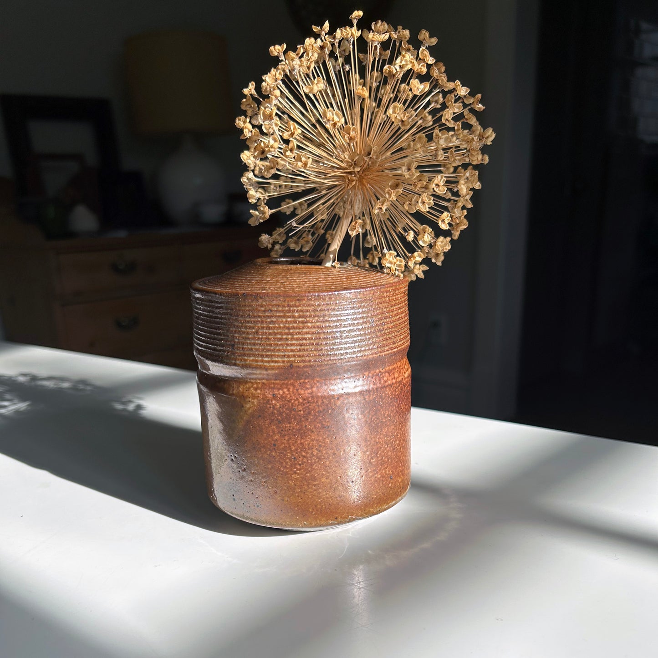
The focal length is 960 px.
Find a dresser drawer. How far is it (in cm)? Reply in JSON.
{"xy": [129, 324], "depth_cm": 282.1}
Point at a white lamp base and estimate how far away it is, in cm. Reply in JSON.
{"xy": [192, 186], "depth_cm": 303.2}
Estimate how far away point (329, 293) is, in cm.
115.5
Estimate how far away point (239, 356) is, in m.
1.167
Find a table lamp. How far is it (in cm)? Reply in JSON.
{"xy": [183, 110], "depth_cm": 289.1}
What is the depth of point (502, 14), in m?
2.862
